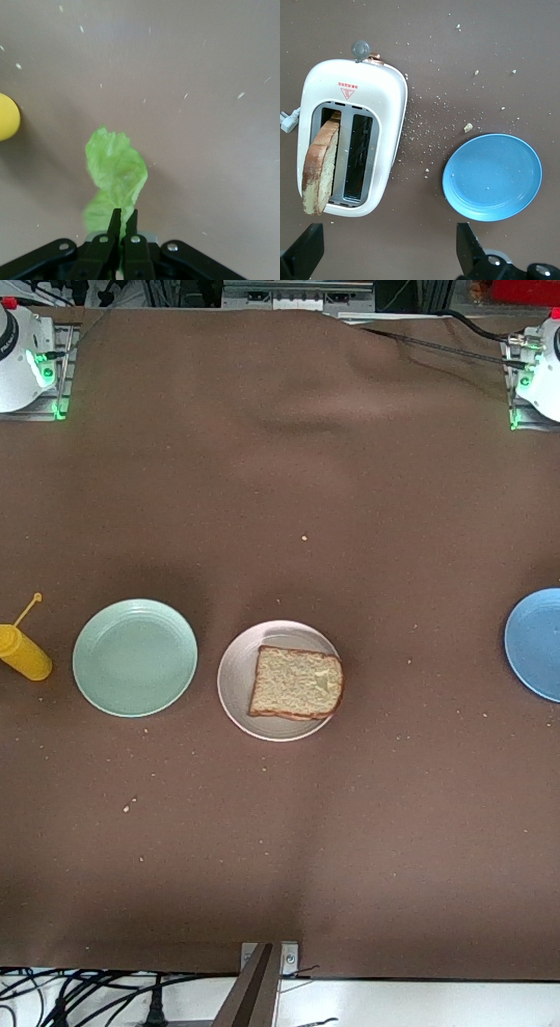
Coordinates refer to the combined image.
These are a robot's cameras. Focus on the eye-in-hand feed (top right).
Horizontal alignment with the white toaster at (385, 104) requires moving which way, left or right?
left
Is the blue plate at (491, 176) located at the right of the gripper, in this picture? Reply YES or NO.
YES
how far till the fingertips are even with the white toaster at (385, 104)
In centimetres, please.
12.1 centimetres
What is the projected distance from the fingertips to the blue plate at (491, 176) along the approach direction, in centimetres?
30.6 centimetres
